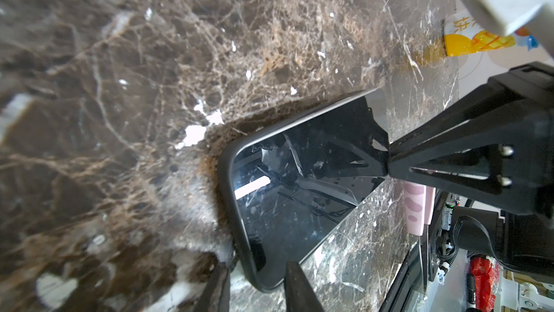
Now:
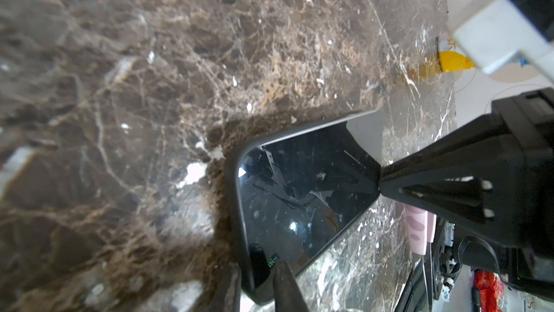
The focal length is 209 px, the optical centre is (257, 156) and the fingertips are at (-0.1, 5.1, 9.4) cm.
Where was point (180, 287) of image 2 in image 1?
[179, 245]
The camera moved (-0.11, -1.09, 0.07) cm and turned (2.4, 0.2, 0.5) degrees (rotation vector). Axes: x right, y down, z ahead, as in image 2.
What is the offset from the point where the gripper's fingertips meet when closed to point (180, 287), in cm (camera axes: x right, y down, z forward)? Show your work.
Same point in image 1: (179, 245)
Lens distortion: small, but non-square pixels can throw off triangulation
Depth: about 8.3 cm
Right of the camera: about -3.1 cm
Down from the camera: about 4.8 cm
Offset = (right, down, depth) - fingertips = (-3.1, 4.8, 8.3) - (-0.1, 5.1, 9.4) = (-3.0, -0.3, -1.1) cm
Would the fingertips close on that exact spot? maybe
